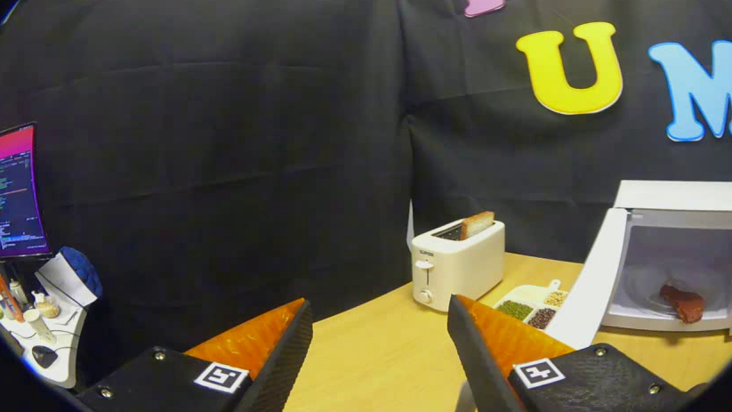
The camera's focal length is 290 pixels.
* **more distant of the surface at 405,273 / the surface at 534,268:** The surface at 405,273.
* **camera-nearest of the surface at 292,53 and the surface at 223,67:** The surface at 223,67.
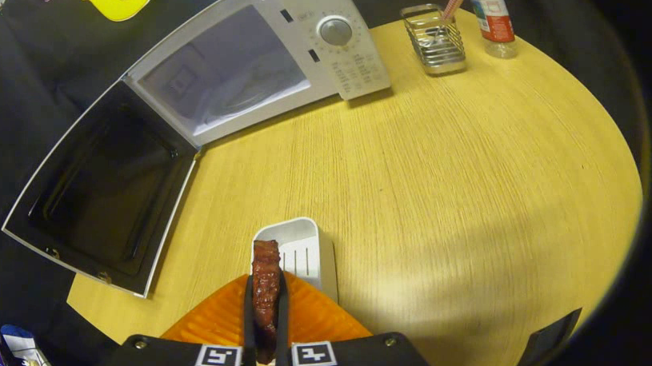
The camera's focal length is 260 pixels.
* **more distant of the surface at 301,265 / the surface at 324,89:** The surface at 324,89.
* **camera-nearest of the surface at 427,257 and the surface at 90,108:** The surface at 427,257.
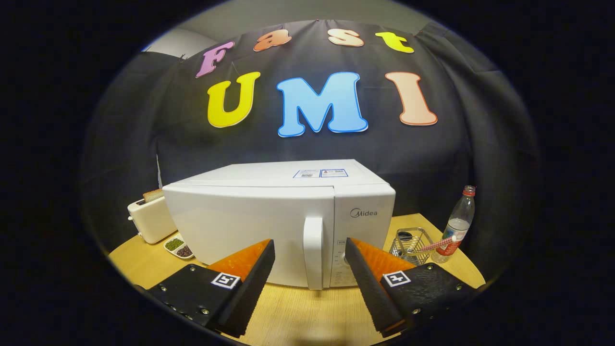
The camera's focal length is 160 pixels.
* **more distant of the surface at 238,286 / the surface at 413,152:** The surface at 413,152.
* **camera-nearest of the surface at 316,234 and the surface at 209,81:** The surface at 316,234.
